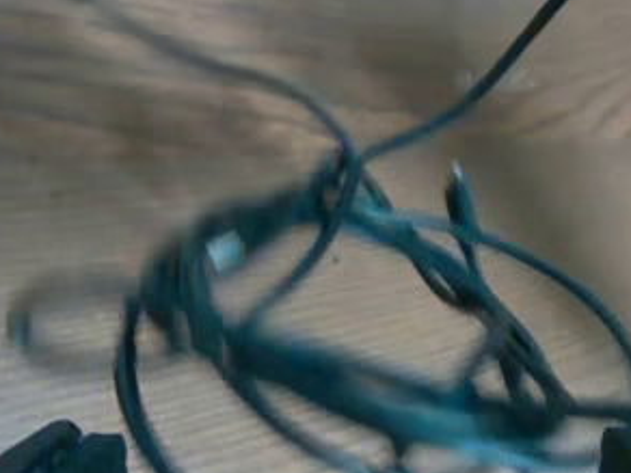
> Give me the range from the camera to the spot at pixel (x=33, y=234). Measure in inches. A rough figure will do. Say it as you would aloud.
Eleven inches.
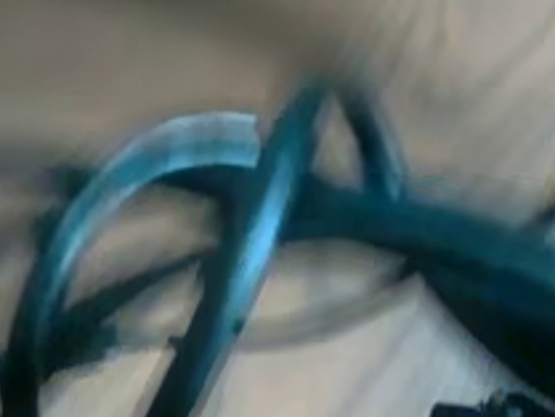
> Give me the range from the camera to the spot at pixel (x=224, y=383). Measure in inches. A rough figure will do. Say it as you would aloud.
Fourteen inches.
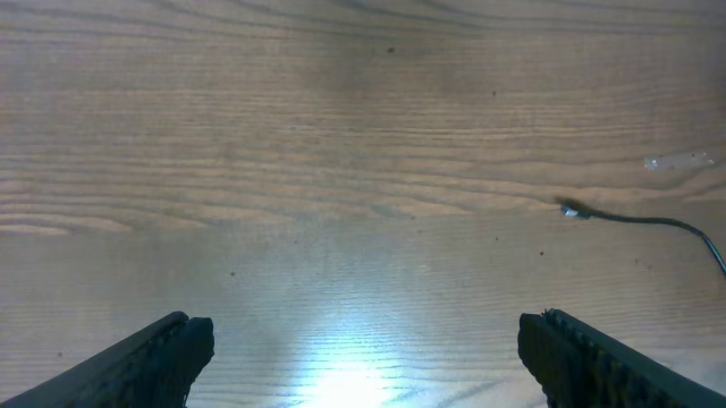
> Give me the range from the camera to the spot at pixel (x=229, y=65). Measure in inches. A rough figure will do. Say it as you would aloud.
Fifteen inches.
